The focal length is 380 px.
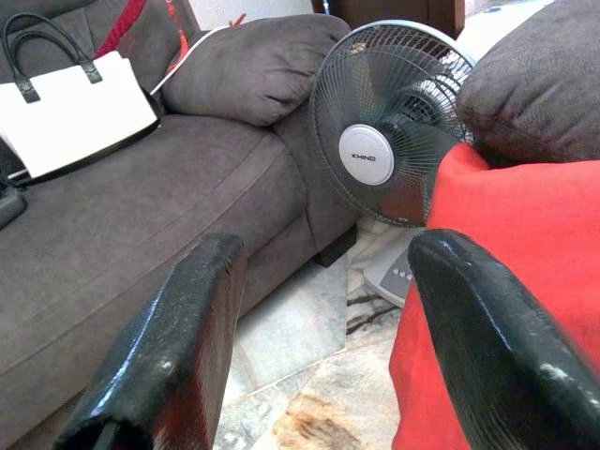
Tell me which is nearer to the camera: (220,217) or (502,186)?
(502,186)

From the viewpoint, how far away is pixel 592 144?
28.5 cm

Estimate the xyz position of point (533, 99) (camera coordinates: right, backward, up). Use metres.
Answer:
(0.196, -0.309, 0.103)

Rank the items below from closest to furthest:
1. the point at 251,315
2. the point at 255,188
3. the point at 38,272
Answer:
the point at 38,272
the point at 255,188
the point at 251,315

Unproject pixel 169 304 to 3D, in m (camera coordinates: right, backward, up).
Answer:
(-0.022, -0.065, -0.014)

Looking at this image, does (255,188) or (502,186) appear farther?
(255,188)

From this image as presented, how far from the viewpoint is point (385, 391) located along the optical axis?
69.5 centimetres

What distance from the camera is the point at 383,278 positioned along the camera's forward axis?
0.852 metres

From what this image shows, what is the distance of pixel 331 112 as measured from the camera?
0.615m

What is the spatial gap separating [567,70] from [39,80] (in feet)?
2.963

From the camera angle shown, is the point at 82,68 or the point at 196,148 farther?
the point at 82,68

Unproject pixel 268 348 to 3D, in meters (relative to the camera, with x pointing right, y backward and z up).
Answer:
(-0.067, -0.835, -0.278)

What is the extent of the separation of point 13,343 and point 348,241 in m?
0.718

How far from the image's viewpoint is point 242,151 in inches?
27.55

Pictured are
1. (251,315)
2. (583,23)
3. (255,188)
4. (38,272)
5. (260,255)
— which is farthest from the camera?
(251,315)

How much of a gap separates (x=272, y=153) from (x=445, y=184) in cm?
41.1

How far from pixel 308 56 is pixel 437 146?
0.981 ft

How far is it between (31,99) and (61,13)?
314 mm

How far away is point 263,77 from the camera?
68.0 cm

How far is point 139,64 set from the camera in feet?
3.122

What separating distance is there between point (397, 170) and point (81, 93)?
68.7cm

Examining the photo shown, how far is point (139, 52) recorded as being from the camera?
0.946m

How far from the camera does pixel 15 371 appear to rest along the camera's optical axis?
0.528 metres
